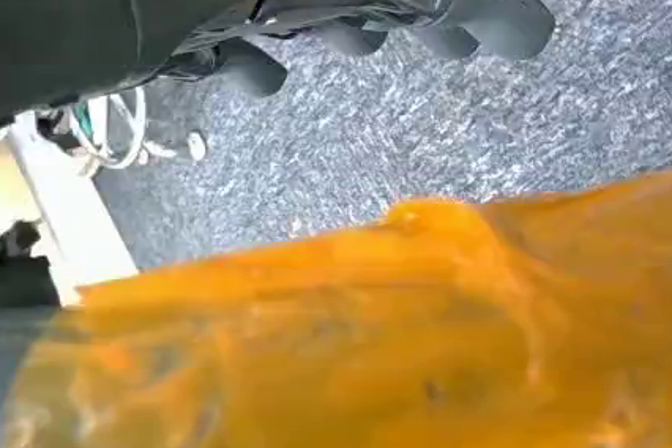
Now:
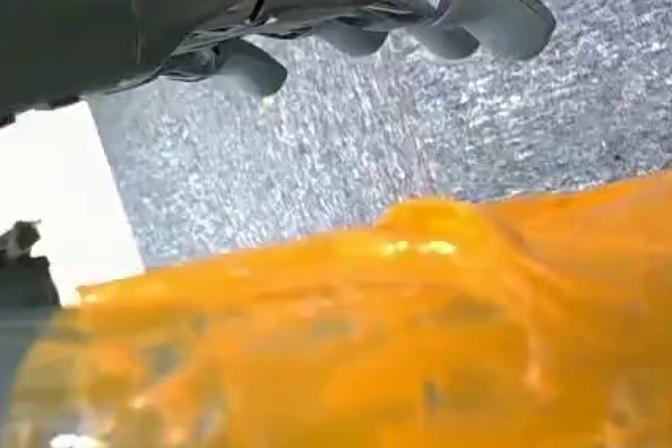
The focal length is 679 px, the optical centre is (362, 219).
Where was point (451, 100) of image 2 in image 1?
[459, 182]
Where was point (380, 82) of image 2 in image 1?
[393, 182]
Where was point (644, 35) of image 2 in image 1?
[614, 80]
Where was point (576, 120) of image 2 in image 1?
[576, 172]
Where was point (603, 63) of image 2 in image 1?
[585, 114]
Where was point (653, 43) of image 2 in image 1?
[625, 85]
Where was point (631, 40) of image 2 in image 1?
[604, 87]
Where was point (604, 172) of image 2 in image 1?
hidden
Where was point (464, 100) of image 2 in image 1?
[471, 179]
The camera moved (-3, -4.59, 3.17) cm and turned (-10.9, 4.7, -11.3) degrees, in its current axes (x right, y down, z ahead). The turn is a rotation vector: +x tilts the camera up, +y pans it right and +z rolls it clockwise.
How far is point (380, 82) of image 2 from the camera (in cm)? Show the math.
Match in image 1: (393, 182)
Lens distortion: small
Without the rotation = (393, 182) rotated by (10.9, -4.7, 11.3) degrees = (357, 52)
Disparity in y = 52 − 82 = -30 px
Pixels from centre = 52 − 219 = -167 px
Depth = (focal length × move down − pixels from centre × move ahead) / disparity = (679 × (-4.59) − (-167) × 3.17) / (-30) = (-3116.61 − (-529.39)) / (-30) = -2587.22 / (-30) = 86.2 cm
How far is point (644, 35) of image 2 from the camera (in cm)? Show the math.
Match in image 1: (614, 80)
Lens distortion: small
Without the rotation = (614, 80) rotated by (10.9, -4.7, 11.3) degrees = (599, -5)
Disparity in x = 599 − 644 = -45 px
Pixels from centre = 599 − 362 = 237 px
Depth = (focal length × move right − pixels from centre × move ahead) / disparity = (679 × (-3) − 237 × 3.17) / (-45) = (-2037 − 751.29) / (-45) = -2788.29 / (-45) = 62.0 cm
